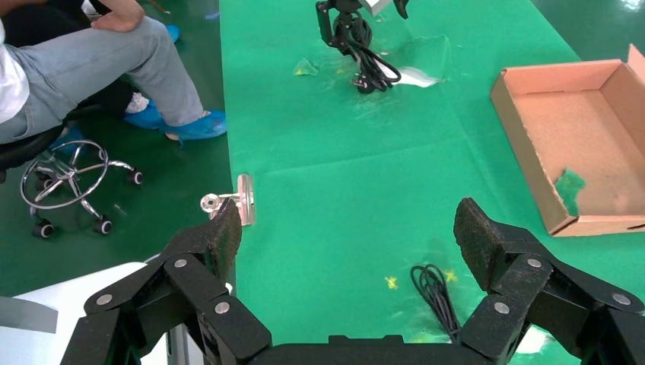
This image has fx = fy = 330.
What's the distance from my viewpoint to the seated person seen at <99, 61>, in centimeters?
93.0 cm
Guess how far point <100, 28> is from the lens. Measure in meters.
0.929 m
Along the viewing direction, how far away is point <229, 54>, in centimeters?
59.4 cm
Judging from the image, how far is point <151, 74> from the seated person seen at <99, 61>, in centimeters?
15.7 cm
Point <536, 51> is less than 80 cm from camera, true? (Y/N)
Y
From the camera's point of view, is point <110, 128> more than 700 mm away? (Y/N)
Y
